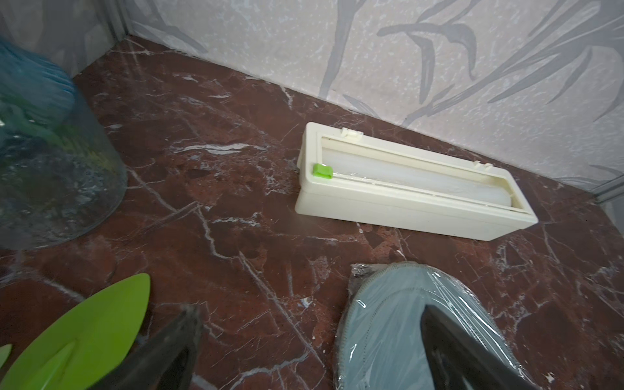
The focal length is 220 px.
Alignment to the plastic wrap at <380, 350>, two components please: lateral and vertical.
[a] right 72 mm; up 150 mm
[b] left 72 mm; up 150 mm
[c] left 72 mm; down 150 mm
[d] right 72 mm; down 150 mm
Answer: d
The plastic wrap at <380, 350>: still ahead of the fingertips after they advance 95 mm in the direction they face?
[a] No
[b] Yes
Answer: a
